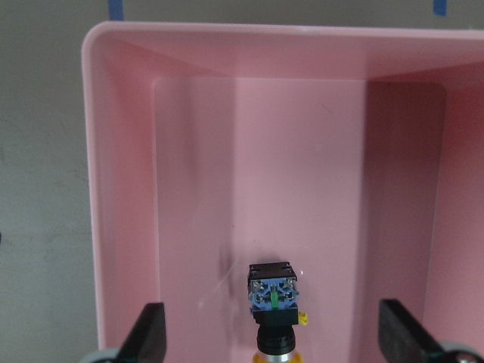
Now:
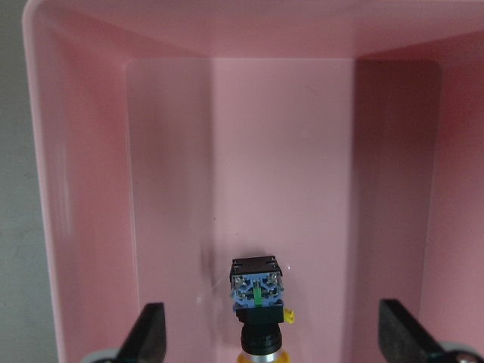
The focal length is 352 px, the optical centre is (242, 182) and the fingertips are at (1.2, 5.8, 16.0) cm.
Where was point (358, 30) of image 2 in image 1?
[370, 56]
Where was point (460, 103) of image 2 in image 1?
[463, 122]
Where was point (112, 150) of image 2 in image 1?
[142, 160]
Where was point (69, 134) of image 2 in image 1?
[113, 147]
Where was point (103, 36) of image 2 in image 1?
[142, 60]
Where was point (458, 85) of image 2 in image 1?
[462, 106]
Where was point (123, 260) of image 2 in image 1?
[148, 264]
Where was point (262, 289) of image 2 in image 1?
[279, 293]
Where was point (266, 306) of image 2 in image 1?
[282, 309]
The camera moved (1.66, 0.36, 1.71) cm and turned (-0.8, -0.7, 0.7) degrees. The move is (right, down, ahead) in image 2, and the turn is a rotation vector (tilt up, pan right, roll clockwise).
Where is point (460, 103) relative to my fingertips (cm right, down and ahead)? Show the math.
Same point in image 1: (463, 122)
Lens distortion: small
Without the rotation = (463, 122) rotated by (0.8, 0.7, -0.7) degrees = (469, 114)
Shift in y = 114 − 103 = 11 px
Pixels from centre = 114 − 182 = -68 px
Depth = (focal length × move down − pixels from centre × move ahead) ÷ shift = (352 × 0.36 − (-68) × 1.71) ÷ 11 = (126.72 − (-116.28)) ÷ 11 = 243 ÷ 11 = 22.1 cm
Right of the camera = (x − centre x) × depth ÷ focal length = (460 − 242) × 22.1 ÷ 352 = 13.7 cm
Down from the camera = (y − centre y) × depth ÷ focal length = (103 − 182) × 22.1 ÷ 352 = -5.0 cm
Offset = (right, down, depth) − fingertips = (13.7, -5.0, 22.1) − (1.2, 5.8, 16.0) = (12.5, -10.8, 6.1) cm
Between the fingers? no
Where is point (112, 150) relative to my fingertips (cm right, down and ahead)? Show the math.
Same point in image 1: (142, 160)
Lens distortion: small
Without the rotation = (142, 160) rotated by (0.8, 0.7, -0.7) degrees = (146, 156)
Shift in x = 146 − 112 = 34 px
Pixels from centre = 146 − 242 = -96 px
Depth = (focal length × move right − pixels from centre × move ahead) ÷ shift = (352 × 1.66 − (-96) × 1.71) ÷ 34 = (584.32 − (-164.16)) ÷ 34 = 748.48 ÷ 34 = 22.0 cm
Right of the camera = (x − centre x) × depth ÷ focal length = (112 − 242) × 22.0 ÷ 352 = -8.1 cm
Down from the camera = (y − centre y) × depth ÷ focal length = (150 − 182) × 22.0 ÷ 352 = -2.0 cm
Offset = (right, down, depth) − fingertips = (-8.1, -2.0, 22.0) − (1.2, 5.8, 16.0) = (-9.3, -7.8, 6.0) cm
Between the fingers? no
